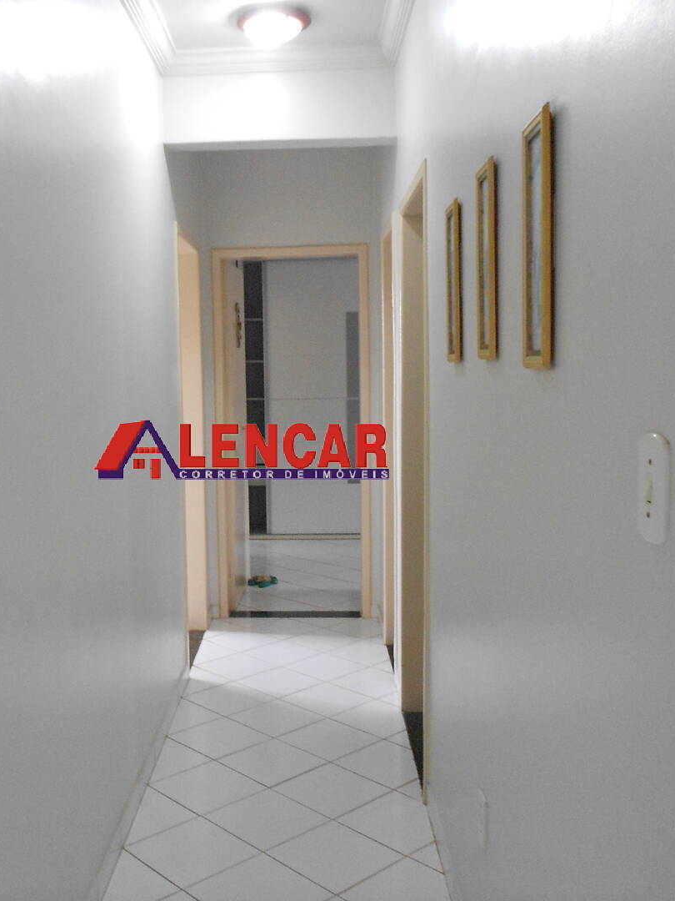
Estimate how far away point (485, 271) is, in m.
1.809
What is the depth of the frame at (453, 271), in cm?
226.4
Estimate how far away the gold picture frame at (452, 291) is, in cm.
226.4
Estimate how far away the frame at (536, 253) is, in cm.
139.7
